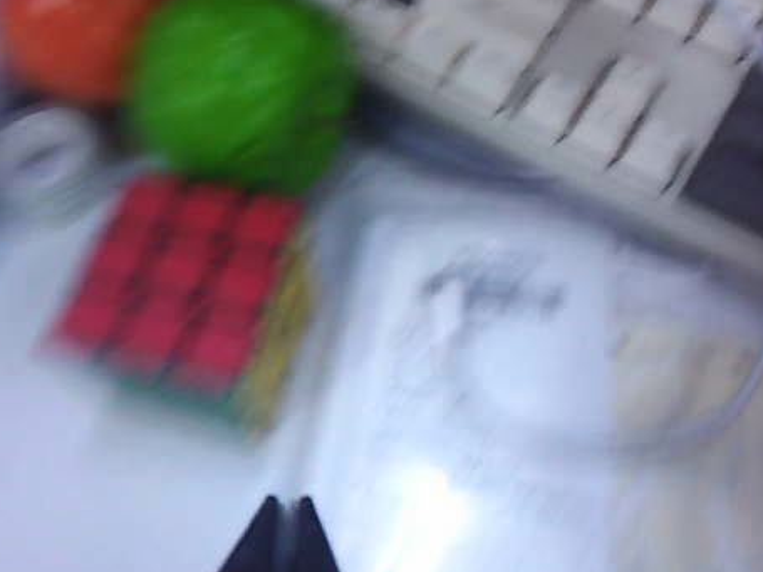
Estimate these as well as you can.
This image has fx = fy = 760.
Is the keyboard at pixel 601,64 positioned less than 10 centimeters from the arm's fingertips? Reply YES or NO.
NO

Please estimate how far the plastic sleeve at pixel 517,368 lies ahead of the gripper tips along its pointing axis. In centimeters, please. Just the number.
12.6

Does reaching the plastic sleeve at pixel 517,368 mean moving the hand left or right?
right

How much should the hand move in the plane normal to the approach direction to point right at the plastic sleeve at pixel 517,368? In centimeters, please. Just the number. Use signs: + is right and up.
5.8, -9.3

